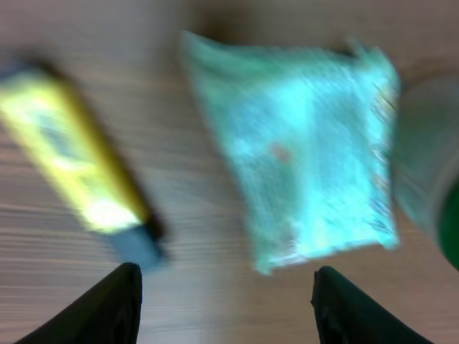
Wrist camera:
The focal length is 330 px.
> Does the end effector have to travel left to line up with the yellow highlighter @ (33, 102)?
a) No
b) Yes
b
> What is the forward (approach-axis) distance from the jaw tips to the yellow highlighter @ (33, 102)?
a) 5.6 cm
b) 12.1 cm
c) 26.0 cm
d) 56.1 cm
a
